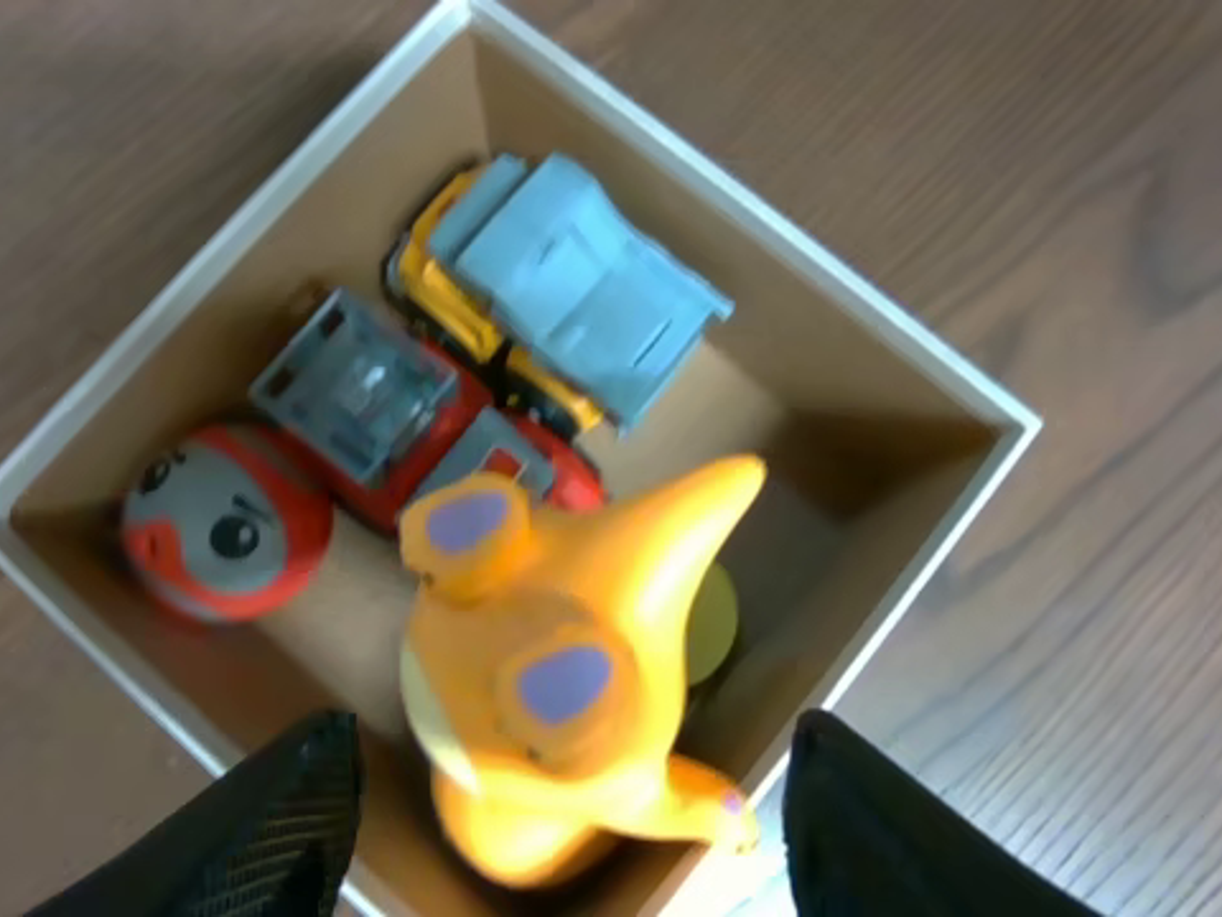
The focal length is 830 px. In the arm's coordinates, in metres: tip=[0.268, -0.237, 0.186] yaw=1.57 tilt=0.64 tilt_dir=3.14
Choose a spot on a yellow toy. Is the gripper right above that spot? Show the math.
Yellow toy: at (543, 673)
Where the gripper would land: (550, 701)
Gap right in the image ≈ -0.001 m
Gap up in the image ≈ 0.004 m
Image right, in the arm's axes = (cos(yaw), sin(yaw)) = (cos(1.57), sin(1.57)) = (0.001, 1.000)
Image up, in the arm's axes = (-sin(yaw), cos(yaw)) = (-1.000, 0.001)
Move = gap right · image right + gap up · image up = -0.001 · (0.001, 1.000) + 0.004 · (-1.000, 0.001) = (-0.004, -0.001) m
New position = tip + move = (0.268, -0.237) + (-0.004, -0.001) = (0.264, -0.238) m
Distance to move = √((-0.004)² + (-0.001)²) = 0.004 m
Lined up (within 0.02 m)? 0.004 < 0.02, so yes
